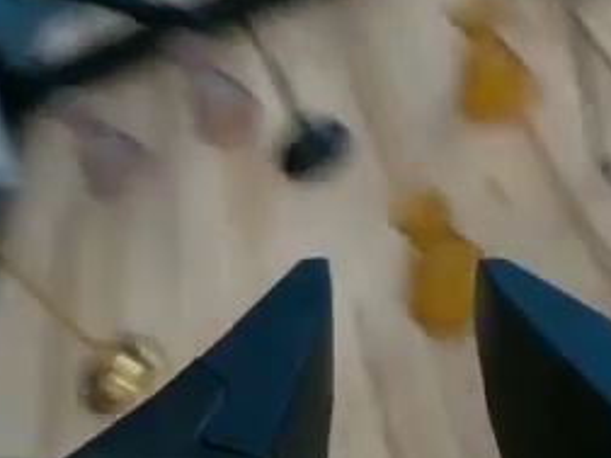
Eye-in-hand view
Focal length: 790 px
For the point at <367, 250> and the point at <127, 10>, whose distance to the camera is larger?
the point at <127, 10>
How far is the point at <321, 284> from where the picture was taken (centimetres)?
9.7 centimeters
Please determine whether the point at <517, 32> is closer to the camera than the point at <44, 192>. (yes/no)
yes
Quick one: depth of the point at <406, 292> (centimetres)?
55.7 centimeters
Depth to the point at <595, 401>, please. In centimetres, please.
7.0 centimeters
